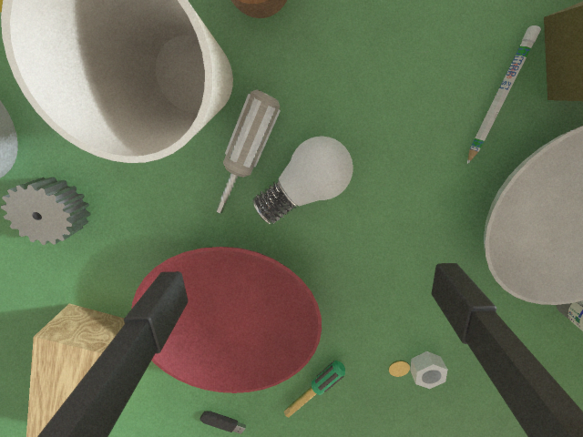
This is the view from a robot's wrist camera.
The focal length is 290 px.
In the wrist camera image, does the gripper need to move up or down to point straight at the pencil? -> Up.
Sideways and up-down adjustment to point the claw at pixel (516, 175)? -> Right: 0.147 metres, then up: 0.020 metres.
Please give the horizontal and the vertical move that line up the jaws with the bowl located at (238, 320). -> Left: 0.067 metres, then down: 0.133 metres.
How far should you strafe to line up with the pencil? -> Right: 0.141 metres.
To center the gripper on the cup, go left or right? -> Left.
